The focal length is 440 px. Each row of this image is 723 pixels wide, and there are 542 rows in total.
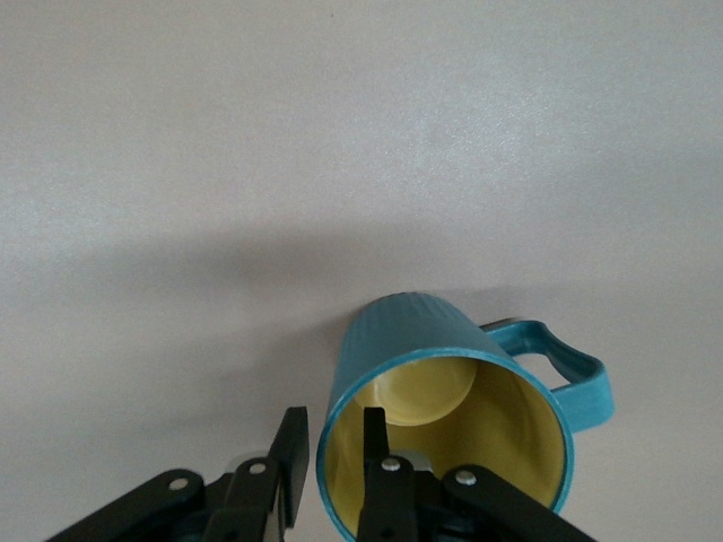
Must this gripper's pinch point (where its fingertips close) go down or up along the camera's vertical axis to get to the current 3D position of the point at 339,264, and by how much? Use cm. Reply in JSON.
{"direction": "up", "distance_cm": 6.4}

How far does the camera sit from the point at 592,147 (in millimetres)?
210

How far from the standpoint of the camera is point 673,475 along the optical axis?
0.787ft

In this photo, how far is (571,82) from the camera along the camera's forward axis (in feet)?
0.671

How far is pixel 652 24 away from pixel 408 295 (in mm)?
169

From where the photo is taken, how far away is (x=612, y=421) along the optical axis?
23.5 centimetres

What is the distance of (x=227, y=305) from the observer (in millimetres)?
223

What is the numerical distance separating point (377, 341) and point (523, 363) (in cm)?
11.1

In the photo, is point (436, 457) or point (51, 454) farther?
point (51, 454)

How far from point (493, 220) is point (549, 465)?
11.4 centimetres

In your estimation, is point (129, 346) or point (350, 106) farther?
point (129, 346)

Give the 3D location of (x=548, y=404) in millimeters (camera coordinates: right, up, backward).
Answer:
(59, -42, -140)

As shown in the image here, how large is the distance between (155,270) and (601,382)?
204 millimetres

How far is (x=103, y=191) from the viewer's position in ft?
0.701

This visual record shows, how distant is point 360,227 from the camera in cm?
21.7

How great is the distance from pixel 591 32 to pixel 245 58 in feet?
0.529

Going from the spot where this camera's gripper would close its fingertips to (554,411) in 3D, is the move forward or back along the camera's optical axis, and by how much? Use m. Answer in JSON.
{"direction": "back", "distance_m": 0.026}

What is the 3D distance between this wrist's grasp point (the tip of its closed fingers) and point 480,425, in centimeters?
7.7

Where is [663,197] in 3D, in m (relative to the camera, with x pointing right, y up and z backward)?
(0.148, 0.037, -0.214)

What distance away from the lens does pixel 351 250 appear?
218 millimetres

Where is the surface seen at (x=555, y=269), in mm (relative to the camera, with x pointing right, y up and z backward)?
(96, 2, -220)

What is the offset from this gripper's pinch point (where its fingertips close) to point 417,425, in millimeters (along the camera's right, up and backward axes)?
(39, -21, -68)

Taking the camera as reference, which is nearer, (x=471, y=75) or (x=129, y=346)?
(x=471, y=75)

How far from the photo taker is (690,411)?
23.3 cm

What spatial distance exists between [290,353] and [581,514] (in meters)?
0.187
